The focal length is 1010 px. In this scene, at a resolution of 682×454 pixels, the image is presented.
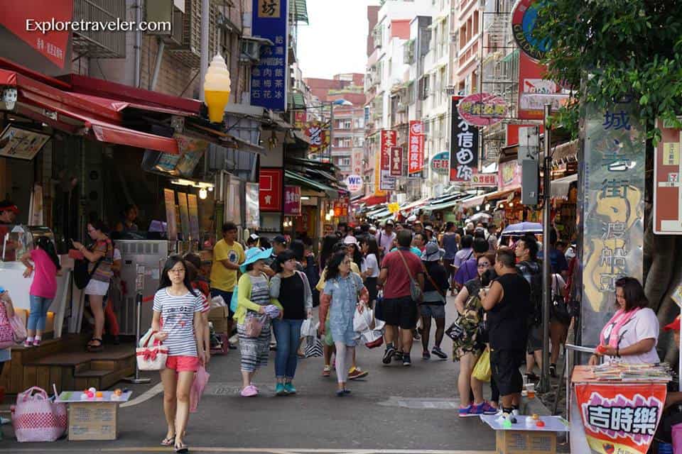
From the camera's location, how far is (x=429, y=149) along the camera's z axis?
65562 mm

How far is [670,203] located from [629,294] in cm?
93

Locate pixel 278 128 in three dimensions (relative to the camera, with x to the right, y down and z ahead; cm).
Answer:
(-159, -252, 2580)

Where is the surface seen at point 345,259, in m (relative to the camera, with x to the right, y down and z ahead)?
(0.05, 0.39, 11.84)

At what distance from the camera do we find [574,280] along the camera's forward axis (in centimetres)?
966

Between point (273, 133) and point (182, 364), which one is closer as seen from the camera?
point (182, 364)

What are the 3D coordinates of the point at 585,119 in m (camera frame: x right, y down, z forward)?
(2.20, -0.97, 9.05)

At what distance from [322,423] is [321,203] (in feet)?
102

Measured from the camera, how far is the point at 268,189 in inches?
1112

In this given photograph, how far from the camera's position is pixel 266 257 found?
1127 cm

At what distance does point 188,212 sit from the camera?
63.2 ft

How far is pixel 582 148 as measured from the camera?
9.20 metres

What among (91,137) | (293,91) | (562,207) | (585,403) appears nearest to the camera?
(585,403)

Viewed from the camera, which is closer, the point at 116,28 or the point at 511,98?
the point at 116,28

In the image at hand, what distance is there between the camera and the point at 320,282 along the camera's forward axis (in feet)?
42.6

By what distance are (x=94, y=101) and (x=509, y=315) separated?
6.15m

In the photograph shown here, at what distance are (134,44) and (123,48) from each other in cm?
59

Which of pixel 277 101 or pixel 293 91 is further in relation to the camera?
pixel 293 91

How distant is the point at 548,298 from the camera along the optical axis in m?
11.1

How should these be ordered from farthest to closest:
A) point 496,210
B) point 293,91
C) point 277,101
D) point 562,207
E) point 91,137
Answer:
point 293,91
point 496,210
point 277,101
point 562,207
point 91,137

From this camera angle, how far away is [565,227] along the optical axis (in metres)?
23.4

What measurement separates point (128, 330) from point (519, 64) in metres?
8.10

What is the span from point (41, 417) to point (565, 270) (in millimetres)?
7947
